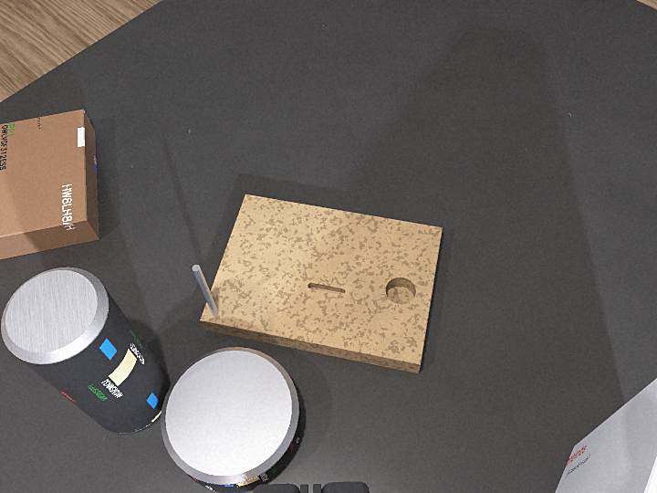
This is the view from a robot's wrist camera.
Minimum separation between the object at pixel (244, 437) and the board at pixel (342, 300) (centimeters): 1.8
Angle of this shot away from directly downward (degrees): 31
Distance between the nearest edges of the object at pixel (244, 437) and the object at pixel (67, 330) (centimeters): 0.7
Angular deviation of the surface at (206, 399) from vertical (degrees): 90
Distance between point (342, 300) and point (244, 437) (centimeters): 11.6
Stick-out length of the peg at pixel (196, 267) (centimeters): 6.4
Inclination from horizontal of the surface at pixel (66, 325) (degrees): 0
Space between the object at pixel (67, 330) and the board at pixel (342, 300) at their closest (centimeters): 3.8
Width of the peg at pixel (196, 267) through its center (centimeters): 0.5
